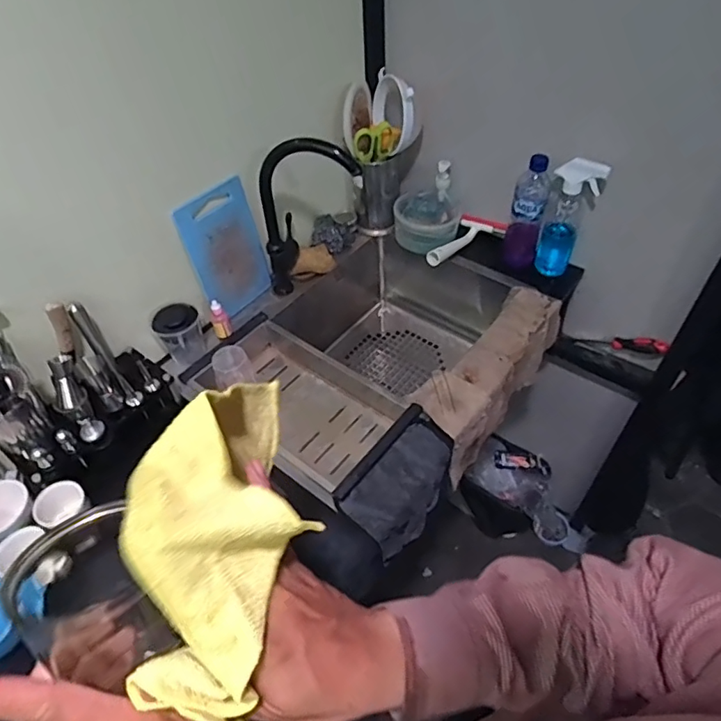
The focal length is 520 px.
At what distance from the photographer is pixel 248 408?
396mm

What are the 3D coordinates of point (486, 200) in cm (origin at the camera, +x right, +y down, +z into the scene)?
(33.3, -42.3, 137.5)

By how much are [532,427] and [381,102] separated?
95.5cm

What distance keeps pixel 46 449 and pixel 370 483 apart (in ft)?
1.524

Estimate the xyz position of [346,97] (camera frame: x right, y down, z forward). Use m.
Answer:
(-0.027, -0.492, 0.975)

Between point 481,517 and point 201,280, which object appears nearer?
point 201,280

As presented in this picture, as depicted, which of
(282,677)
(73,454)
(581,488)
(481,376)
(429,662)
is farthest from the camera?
(581,488)

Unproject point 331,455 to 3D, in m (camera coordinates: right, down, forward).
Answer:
(-0.047, 0.155, 0.854)

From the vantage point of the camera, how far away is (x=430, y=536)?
5.274 ft

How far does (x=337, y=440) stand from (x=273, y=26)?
0.726 meters

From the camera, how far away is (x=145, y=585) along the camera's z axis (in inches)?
9.66

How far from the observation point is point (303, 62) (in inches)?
37.33

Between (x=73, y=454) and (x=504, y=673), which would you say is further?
(x=73, y=454)

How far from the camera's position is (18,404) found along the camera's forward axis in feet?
2.238

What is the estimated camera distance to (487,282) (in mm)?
1058

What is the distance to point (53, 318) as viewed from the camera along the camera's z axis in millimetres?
723

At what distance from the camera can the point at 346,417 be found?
0.913 m

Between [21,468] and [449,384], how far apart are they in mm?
653

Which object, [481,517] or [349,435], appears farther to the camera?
[481,517]

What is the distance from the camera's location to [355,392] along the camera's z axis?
931mm

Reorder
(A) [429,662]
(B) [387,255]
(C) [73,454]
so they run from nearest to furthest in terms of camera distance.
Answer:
(A) [429,662] < (C) [73,454] < (B) [387,255]

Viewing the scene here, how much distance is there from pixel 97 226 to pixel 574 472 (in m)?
1.352

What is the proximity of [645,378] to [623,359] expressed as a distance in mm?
59
